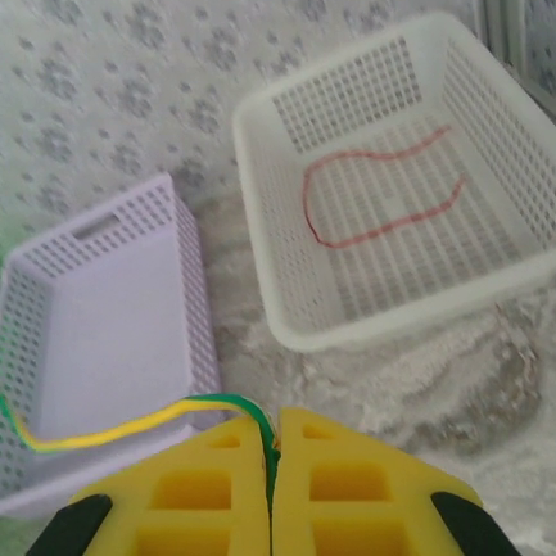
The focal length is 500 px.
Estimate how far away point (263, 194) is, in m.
0.512
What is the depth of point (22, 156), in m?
0.606
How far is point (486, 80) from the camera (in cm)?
46.9
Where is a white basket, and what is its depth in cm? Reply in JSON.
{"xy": [442, 301], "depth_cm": 35.1}
